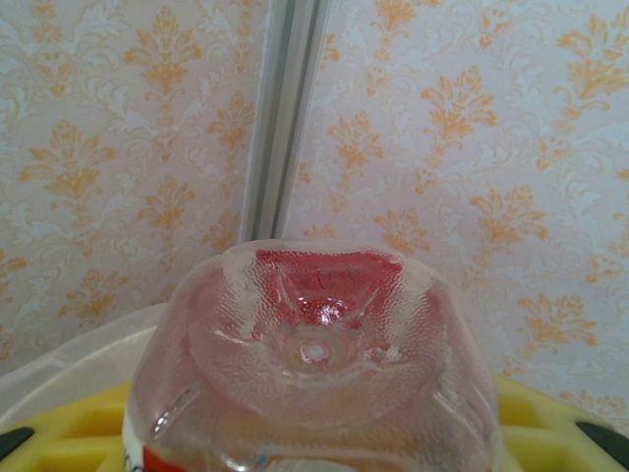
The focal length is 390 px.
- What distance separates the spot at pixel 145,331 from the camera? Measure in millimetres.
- The depth is 210 millimetres.
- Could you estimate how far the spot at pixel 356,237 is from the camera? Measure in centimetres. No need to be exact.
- 40 centimetres.
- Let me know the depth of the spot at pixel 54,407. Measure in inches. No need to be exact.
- The camera is 7 inches from the spot at pixel 54,407.
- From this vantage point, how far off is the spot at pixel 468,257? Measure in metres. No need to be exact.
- I'd estimate 0.33 metres.
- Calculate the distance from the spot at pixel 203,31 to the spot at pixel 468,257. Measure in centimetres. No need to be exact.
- 27 centimetres or so.
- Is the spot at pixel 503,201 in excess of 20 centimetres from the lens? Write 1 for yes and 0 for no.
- 1
